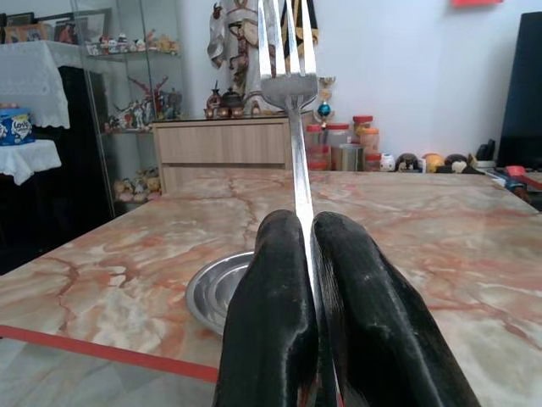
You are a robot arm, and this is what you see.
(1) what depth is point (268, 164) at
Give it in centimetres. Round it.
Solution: 133
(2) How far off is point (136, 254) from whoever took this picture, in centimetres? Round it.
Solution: 57
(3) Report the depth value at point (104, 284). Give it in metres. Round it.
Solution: 0.48
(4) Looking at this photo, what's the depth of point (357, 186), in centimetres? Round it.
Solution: 93
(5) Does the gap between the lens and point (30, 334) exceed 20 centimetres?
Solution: yes
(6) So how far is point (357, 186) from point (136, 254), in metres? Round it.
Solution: 0.59
